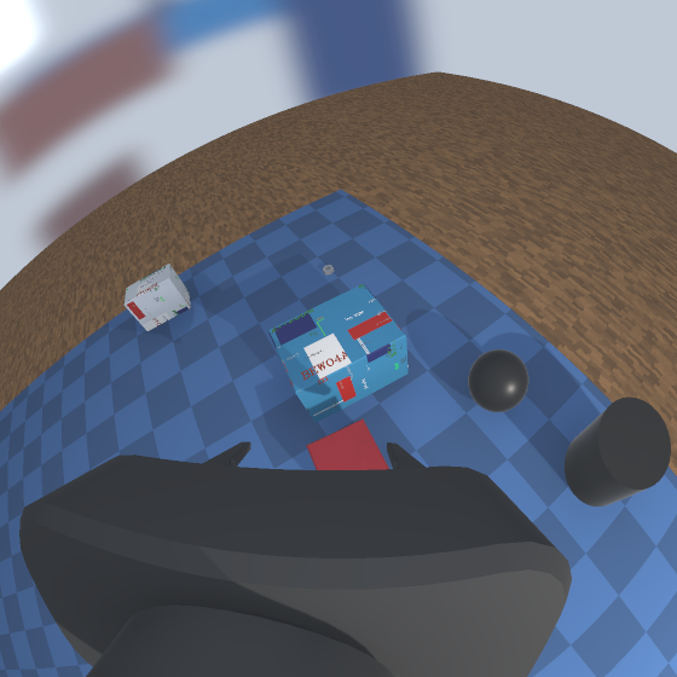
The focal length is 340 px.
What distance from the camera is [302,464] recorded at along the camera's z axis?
0.224 metres

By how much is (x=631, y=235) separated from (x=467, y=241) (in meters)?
1.053

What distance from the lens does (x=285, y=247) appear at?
37.9cm

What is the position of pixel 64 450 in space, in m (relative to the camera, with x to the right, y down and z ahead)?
(-0.299, 0.122, 0.266)

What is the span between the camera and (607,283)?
117.0 centimetres

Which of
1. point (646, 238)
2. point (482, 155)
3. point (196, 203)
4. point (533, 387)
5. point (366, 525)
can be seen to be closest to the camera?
point (366, 525)

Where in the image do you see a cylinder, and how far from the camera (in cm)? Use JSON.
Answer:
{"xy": [618, 453], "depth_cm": 13.2}

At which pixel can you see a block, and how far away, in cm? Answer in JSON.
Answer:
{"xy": [347, 450], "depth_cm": 18.6}

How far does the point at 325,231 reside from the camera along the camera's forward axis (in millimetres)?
383

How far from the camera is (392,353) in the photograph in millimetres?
220

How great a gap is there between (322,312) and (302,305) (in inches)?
3.25

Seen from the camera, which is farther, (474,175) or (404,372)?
(474,175)

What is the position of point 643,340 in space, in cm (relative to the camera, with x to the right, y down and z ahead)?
(124.8, 0.7, 97.1)

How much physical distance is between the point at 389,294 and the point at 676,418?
132.0 cm

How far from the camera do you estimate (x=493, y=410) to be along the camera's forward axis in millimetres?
200

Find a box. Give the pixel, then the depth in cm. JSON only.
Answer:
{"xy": [341, 351], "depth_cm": 21.4}

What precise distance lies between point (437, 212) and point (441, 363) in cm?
163.7

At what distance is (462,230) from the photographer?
60.46 inches

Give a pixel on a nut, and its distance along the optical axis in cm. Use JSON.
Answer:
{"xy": [328, 268], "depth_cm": 33.8}

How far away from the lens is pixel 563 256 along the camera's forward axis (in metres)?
1.311

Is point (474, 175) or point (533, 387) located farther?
point (474, 175)

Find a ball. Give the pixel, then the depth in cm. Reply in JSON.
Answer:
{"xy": [498, 381], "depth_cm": 19.0}
